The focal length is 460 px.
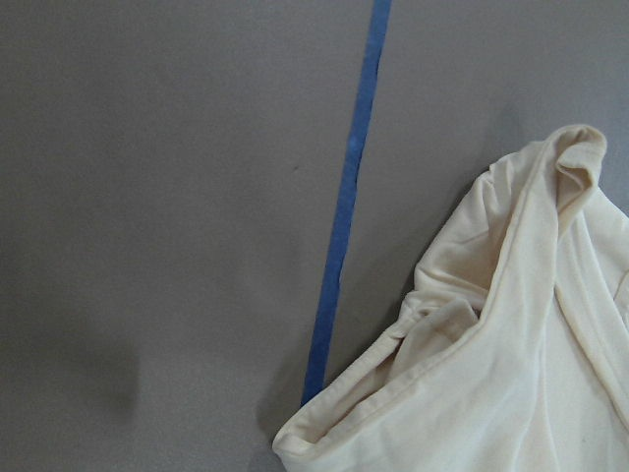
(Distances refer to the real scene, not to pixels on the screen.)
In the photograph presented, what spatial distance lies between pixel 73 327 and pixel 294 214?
0.091 m

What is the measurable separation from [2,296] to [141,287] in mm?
41

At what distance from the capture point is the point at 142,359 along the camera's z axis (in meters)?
0.163

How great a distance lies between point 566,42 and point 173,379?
0.302m

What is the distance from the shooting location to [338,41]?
0.199m

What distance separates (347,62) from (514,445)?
0.624 ft

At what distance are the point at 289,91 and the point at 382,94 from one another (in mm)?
50

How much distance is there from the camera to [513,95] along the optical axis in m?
0.263

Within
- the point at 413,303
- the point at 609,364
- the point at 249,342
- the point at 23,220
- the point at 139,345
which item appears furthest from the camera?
the point at 609,364

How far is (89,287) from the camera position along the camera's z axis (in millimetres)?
153

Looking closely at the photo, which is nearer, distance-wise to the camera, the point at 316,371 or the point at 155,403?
the point at 155,403

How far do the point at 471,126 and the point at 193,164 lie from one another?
15.5 cm

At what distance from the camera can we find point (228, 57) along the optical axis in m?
0.174

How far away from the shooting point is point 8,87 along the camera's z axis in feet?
0.450

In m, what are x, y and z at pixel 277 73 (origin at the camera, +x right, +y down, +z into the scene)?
(-0.015, -0.067, 0.185)

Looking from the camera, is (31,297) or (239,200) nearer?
(31,297)

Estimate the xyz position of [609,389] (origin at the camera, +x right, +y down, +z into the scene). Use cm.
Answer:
(21.2, 10.9, 32.7)

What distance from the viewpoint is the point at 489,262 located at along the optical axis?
0.230m

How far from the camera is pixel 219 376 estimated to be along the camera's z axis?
0.179 metres

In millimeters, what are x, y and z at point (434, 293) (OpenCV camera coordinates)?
(56, 26, 214)

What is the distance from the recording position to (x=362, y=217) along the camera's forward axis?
0.211 m

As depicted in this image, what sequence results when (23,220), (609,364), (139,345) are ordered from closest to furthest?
(23,220) < (139,345) < (609,364)

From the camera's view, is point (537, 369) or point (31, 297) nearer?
point (31, 297)
